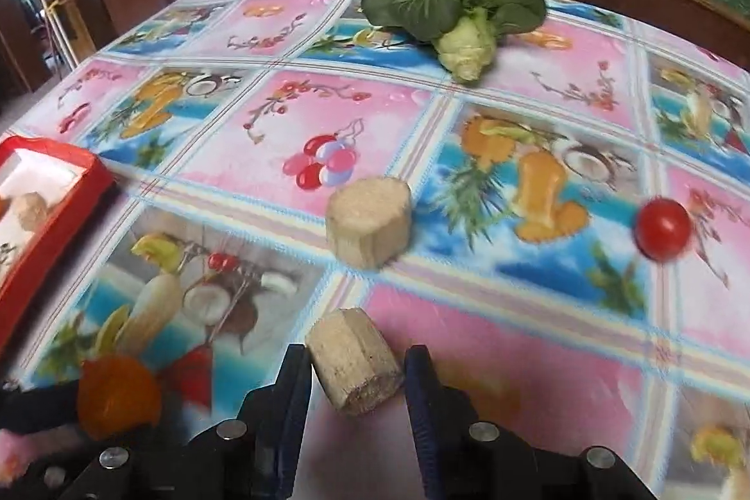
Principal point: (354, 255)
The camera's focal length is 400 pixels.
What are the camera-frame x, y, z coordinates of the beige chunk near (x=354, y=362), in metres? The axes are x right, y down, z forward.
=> (0.000, 0.031, 0.110)
